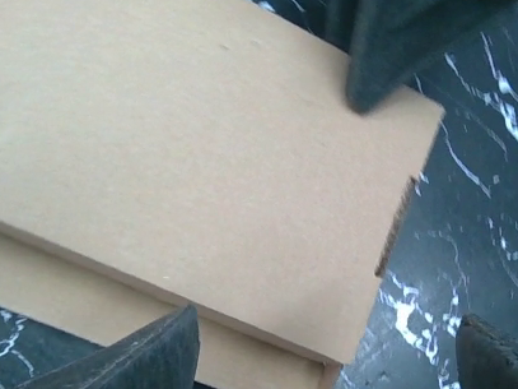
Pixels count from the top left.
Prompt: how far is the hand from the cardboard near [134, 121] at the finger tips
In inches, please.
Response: 4.5 inches

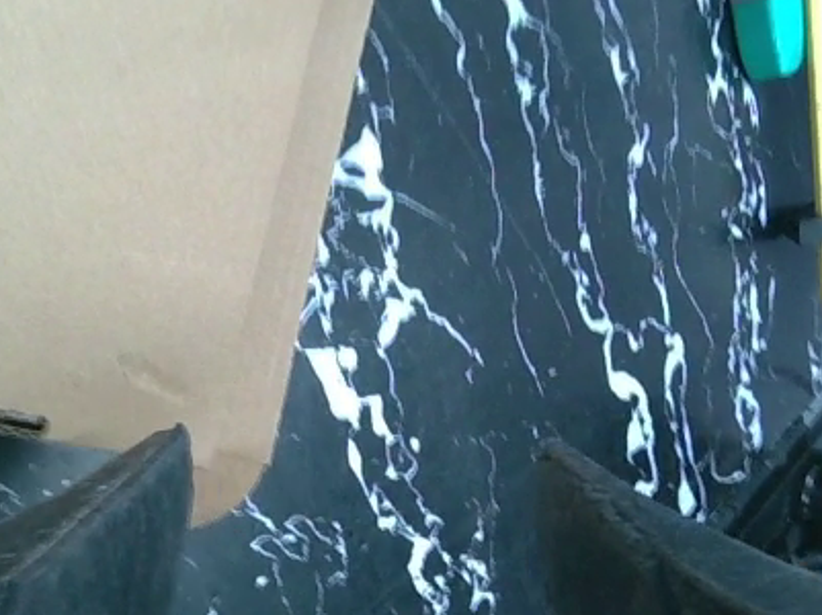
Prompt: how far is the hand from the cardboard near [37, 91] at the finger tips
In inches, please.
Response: 3.8 inches

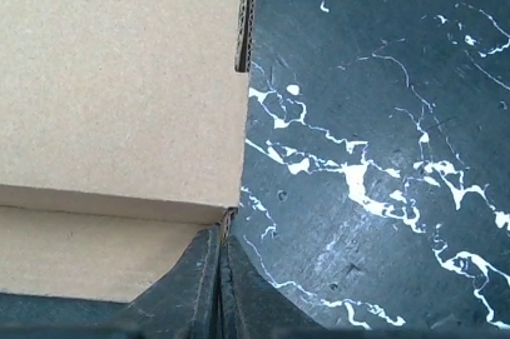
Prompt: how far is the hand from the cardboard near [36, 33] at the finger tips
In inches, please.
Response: 3.2 inches

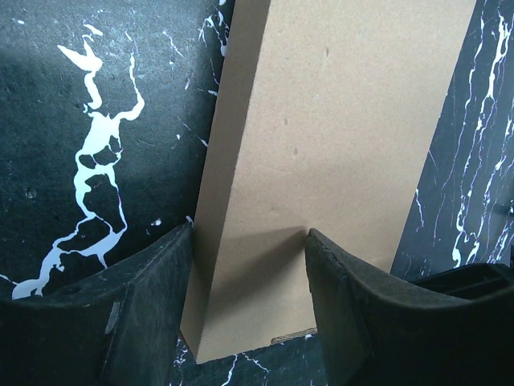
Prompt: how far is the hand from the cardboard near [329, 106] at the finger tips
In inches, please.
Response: 2.7 inches

